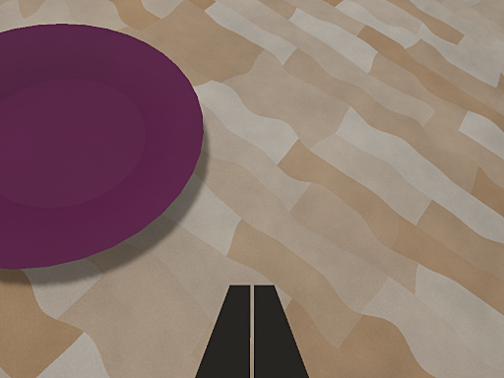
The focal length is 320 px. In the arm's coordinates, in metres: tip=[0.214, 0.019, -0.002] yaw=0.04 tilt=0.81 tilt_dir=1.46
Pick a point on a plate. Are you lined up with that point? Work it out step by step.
Plate: pixel (88, 141)
Going straight down, the gripper lands at: (227, 321)
Error right in the picture ≈ -0.089 m
Error up in the picture ≈ 0.102 m
Picture right, in the arm's axes = (cos(yaw), sin(yaw)) = (cos(0.04), sin(0.04)) = (0.999, 0.040)
Picture up, in the arm's axes = (-sin(yaw), cos(yaw)) = (-0.040, 0.999)
Move = error right · picture right + error up · picture up = -0.089 · (0.999, 0.040) + 0.102 · (-0.040, 0.999) = (-0.093, 0.098) m
Goal = tip + move = (0.214, 0.019) + (-0.093, 0.098) = (0.121, 0.117) m
Length of the move = √((-0.093)² + 0.098²) = 0.135 m
Lined up (within 0.02 m)? 0.135 ≥ 0.02, so no
